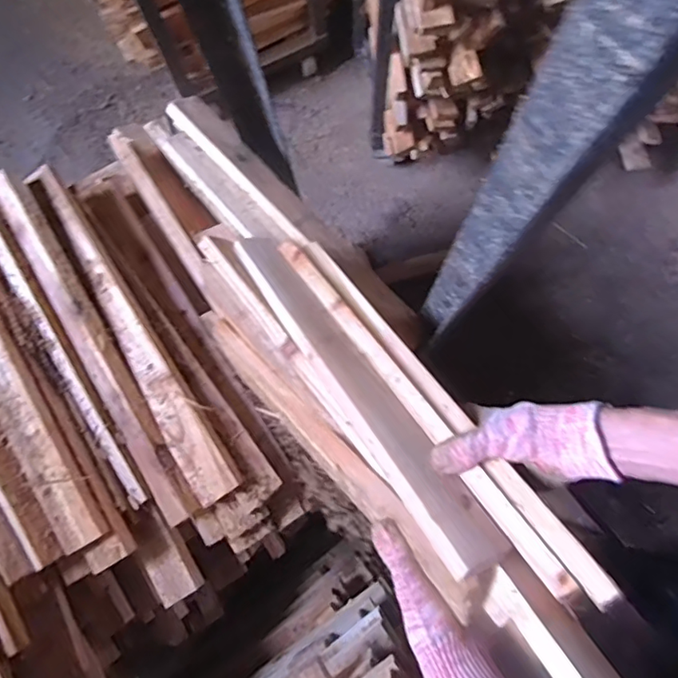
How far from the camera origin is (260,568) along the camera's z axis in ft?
3.479

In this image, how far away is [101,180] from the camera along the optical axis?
81.5 cm

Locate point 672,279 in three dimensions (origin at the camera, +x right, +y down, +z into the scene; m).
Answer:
(0.967, -0.174, 1.525)

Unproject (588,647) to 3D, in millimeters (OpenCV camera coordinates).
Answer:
(190, 234, 426)

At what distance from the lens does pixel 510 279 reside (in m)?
1.471

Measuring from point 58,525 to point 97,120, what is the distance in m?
1.439

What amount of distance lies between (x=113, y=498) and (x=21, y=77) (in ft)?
5.513

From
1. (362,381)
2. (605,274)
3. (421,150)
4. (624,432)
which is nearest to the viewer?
(624,432)

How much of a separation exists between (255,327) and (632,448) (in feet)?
1.312

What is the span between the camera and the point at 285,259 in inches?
26.70

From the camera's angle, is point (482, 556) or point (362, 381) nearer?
point (482, 556)

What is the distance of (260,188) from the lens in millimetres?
753

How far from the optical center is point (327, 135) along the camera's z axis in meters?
1.608

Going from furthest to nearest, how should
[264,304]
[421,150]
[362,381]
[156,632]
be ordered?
[421,150]
[156,632]
[264,304]
[362,381]

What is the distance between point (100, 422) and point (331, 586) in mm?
472

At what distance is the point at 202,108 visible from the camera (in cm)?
77.9

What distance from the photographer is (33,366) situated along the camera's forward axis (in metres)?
0.659

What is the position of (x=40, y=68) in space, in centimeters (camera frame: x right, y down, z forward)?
(-98.4, -89.4, 171.2)

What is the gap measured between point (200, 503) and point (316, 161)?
3.946ft

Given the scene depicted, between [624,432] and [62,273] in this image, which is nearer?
[624,432]

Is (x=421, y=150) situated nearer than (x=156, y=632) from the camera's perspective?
No

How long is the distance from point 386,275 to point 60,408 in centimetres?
106.5

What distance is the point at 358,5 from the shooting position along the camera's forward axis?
134.3cm
